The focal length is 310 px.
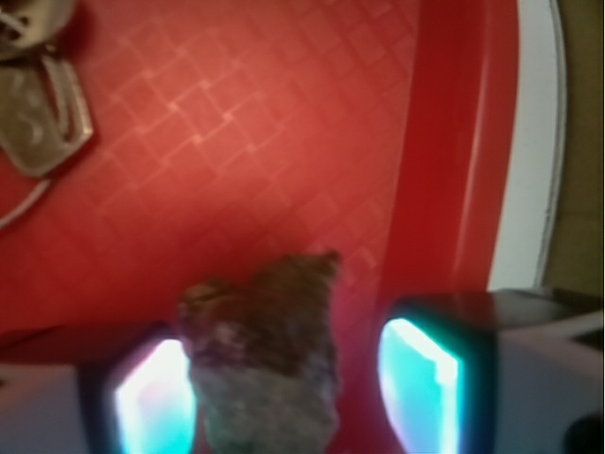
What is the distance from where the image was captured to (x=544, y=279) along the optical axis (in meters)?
0.105

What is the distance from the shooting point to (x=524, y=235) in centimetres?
10.1

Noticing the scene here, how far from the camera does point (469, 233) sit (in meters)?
0.073

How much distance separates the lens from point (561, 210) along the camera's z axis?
103 mm

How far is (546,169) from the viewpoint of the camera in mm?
100

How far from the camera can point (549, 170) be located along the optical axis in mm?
101

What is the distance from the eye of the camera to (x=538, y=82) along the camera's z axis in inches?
3.75

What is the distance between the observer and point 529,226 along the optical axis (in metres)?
0.101

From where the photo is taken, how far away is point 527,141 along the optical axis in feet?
0.319
